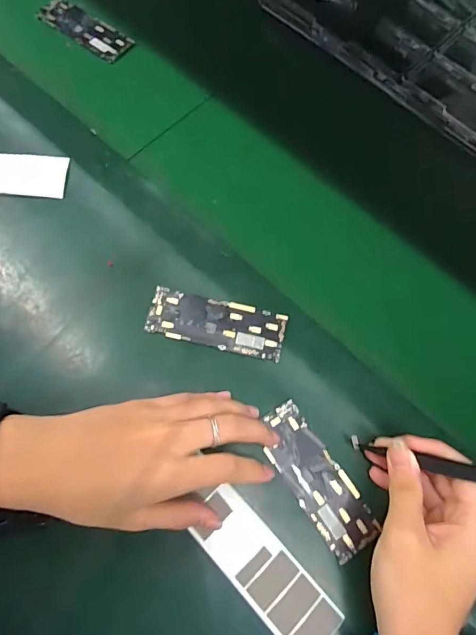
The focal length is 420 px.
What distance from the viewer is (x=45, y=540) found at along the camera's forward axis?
0.311 m

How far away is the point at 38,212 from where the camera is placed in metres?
0.419

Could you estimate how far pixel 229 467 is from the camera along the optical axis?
11.50 inches

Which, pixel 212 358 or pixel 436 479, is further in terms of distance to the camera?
pixel 212 358

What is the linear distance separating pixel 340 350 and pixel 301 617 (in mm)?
212

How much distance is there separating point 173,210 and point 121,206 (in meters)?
0.052

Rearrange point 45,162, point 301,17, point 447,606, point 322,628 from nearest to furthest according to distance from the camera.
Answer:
point 447,606 → point 322,628 → point 45,162 → point 301,17

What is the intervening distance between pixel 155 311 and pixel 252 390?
11.3 cm

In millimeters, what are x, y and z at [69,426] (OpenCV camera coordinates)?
(-116, 75, 282)

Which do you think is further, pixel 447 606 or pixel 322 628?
pixel 322 628

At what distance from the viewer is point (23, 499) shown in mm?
259

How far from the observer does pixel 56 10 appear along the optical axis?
1.675 ft

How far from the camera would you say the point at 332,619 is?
318 millimetres

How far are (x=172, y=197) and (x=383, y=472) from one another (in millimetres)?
316

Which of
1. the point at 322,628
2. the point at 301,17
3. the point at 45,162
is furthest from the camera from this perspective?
the point at 301,17

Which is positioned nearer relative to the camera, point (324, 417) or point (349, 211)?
point (324, 417)

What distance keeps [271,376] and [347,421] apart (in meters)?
0.075

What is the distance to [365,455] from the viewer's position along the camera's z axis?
0.350m

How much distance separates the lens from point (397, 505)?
0.297 meters

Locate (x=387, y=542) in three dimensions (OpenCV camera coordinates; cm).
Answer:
(9.9, 15.2, 28.7)

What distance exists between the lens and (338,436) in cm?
36.1

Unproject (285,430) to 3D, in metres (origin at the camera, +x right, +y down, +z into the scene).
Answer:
(0.039, 0.096, 0.359)

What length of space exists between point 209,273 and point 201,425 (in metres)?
0.154
